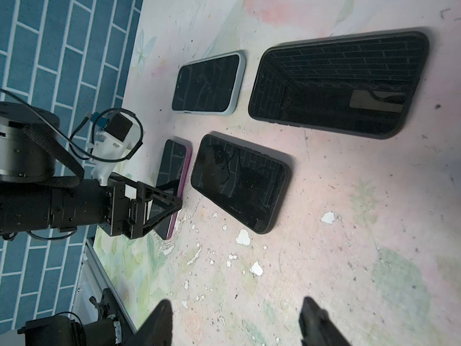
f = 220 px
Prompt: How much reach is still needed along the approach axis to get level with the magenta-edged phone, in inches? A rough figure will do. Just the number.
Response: 11

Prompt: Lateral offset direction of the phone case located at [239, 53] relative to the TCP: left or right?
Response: right

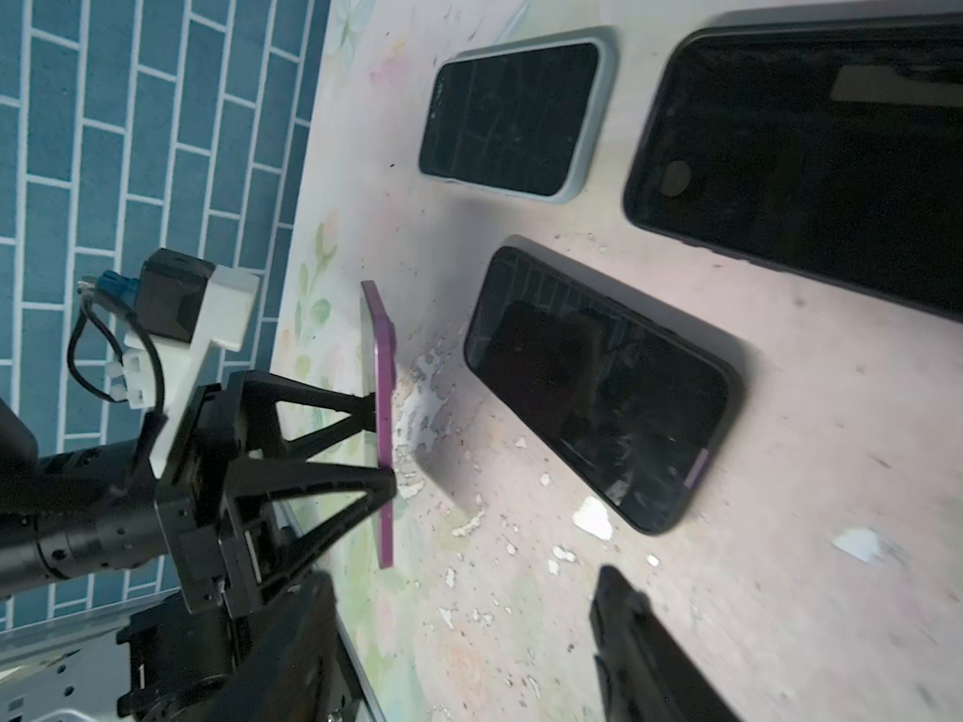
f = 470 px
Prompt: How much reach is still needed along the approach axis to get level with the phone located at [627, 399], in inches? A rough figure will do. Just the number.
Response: 4

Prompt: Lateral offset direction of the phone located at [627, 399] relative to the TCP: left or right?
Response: right

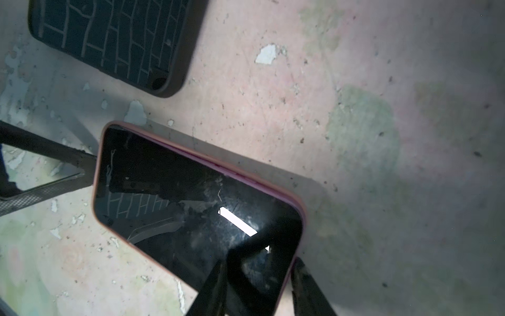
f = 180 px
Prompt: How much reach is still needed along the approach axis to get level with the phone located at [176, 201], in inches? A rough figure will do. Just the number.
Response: 1

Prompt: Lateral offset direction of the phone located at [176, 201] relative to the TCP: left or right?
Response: left

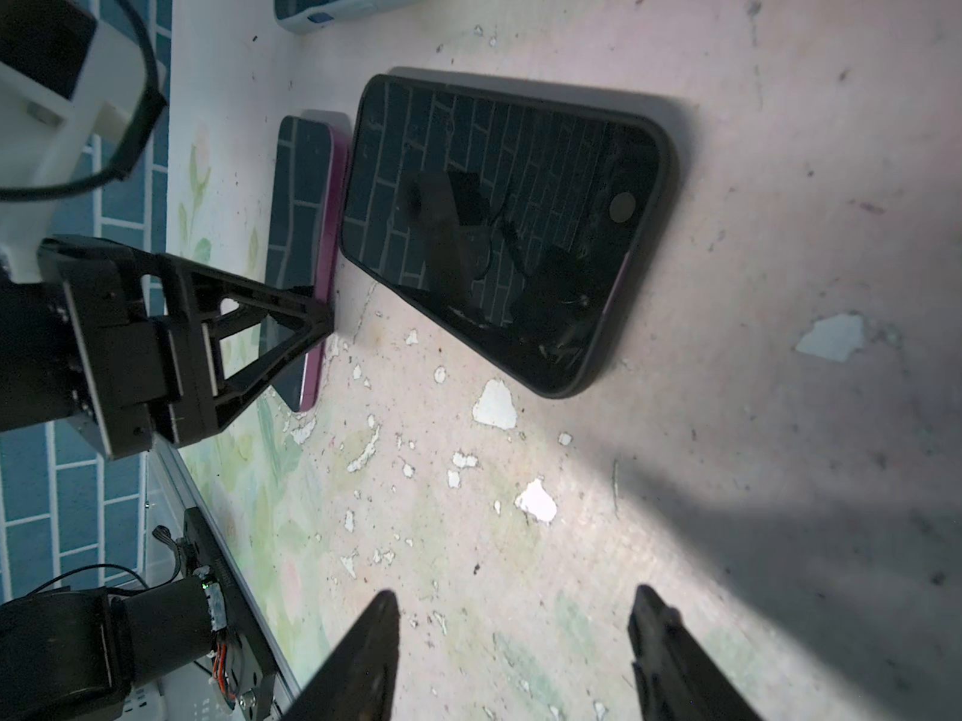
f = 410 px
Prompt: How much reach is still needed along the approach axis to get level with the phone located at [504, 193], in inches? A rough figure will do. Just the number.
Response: 3

